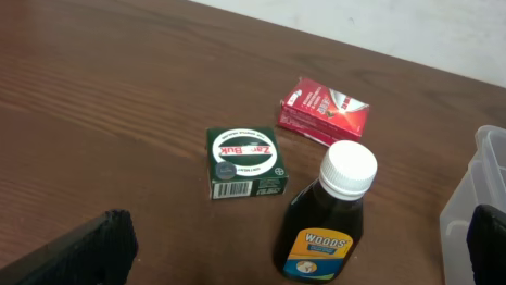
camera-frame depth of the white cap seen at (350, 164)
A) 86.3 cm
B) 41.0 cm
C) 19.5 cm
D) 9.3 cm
C

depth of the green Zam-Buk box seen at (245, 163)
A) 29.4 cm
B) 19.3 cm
A

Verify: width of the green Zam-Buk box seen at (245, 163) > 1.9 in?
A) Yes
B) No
A

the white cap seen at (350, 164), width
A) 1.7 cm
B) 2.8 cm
B

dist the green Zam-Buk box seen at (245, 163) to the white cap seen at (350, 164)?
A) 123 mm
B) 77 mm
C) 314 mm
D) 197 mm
A

